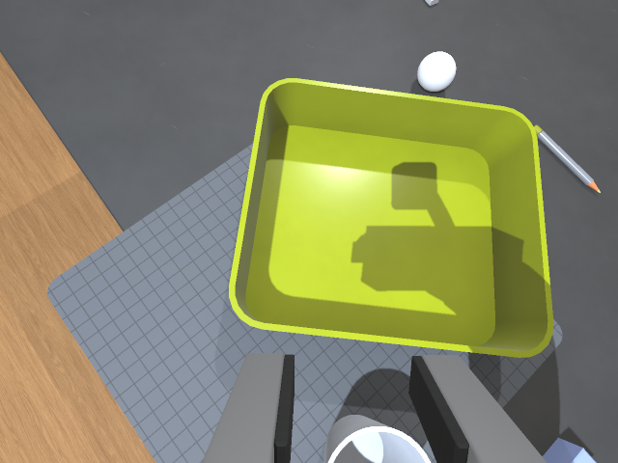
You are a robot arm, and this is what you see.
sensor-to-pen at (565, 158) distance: 14.5 inches.
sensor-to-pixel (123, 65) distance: 14.7 inches.
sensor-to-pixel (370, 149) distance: 14.1 inches.
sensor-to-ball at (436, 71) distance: 14.0 inches.
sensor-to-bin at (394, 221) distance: 13.3 inches.
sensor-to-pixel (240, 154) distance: 13.8 inches.
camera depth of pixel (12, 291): 41.3 inches.
